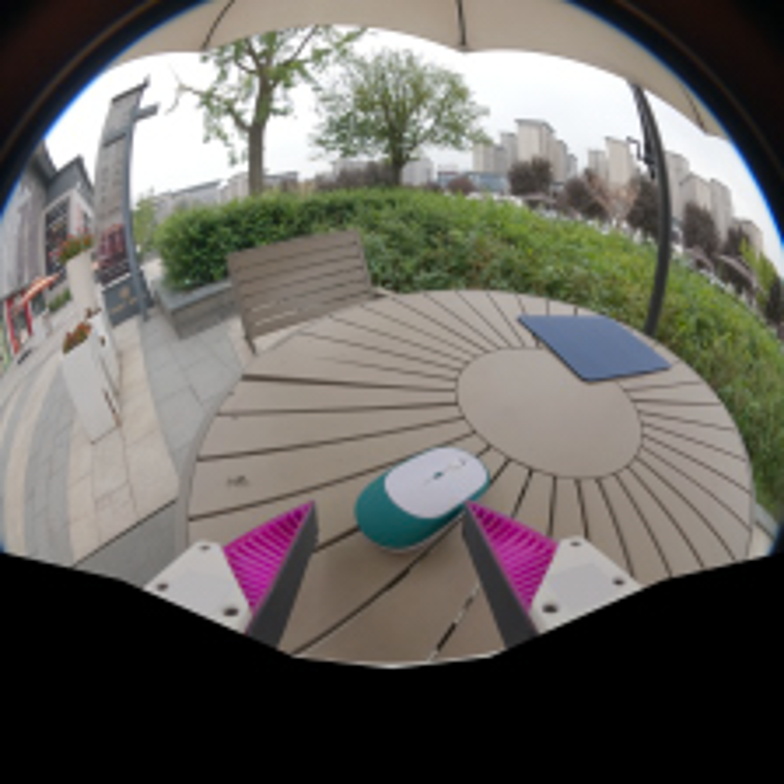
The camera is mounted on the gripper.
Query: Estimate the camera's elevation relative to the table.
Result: 0.190 m.
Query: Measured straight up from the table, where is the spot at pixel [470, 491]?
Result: 0.022 m.
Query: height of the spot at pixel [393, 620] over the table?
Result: 0.000 m.
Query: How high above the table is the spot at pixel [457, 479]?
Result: 0.023 m.
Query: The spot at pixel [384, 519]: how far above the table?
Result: 0.024 m.
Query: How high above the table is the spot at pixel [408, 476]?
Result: 0.026 m.
